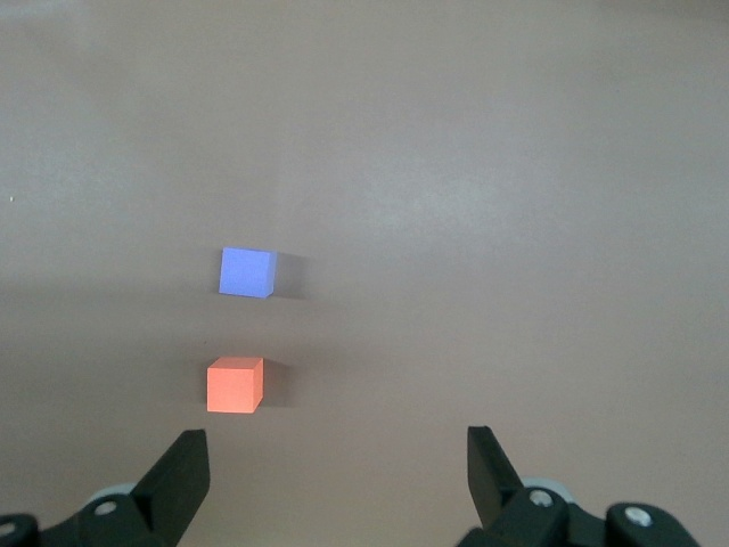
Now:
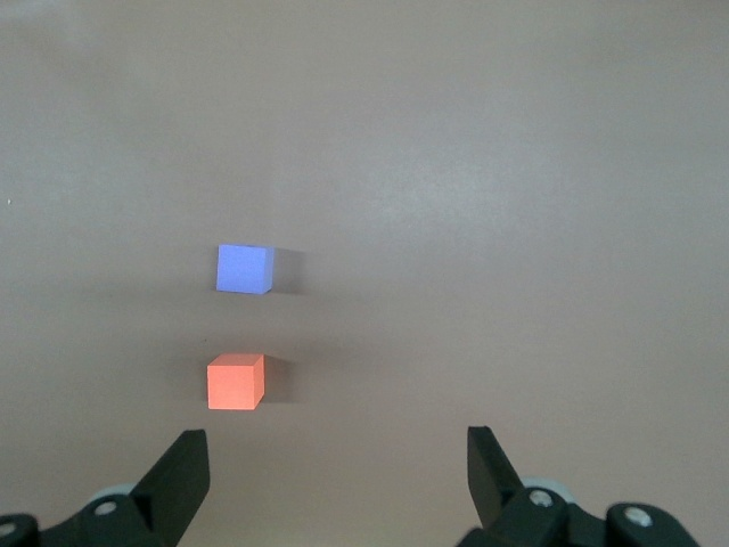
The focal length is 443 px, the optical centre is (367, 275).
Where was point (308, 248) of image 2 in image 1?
[310, 254]
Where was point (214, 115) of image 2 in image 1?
[221, 119]
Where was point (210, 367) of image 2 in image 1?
[210, 370]
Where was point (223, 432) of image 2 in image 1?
[223, 434]
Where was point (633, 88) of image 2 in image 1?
[632, 105]
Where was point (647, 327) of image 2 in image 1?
[641, 338]
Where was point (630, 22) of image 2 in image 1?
[630, 42]
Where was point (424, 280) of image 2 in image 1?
[424, 288]
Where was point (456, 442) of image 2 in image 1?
[454, 444]
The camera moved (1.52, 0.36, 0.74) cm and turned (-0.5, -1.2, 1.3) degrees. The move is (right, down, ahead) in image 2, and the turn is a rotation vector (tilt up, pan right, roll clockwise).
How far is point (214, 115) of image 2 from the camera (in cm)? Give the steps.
Same point in image 1: (221, 119)
Lens distortion: small
Without the rotation = (221, 119) rotated by (0.5, 1.2, -1.3) degrees = (227, 119)
Parallax in x = 227 - 214 = 13 px
Pixels from centre = 227 - 367 = -140 px
Depth = (focal length · move right - pixels from centre · move ahead) / parallax = (443 · 1.52 - (-140) · 0.74) / 13 = (673.36 - (-103.6)) / 13 = 776.96 / 13 = 59.8 cm
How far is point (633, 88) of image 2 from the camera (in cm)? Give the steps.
Same point in image 1: (632, 105)
Lens distortion: small
Without the rotation = (632, 105) rotated by (0.5, 1.2, -1.3) degrees = (642, 92)
Parallax in x = 642 - 633 = 9 px, too small to triangulate
Depth by eye ≈ 59.3 cm
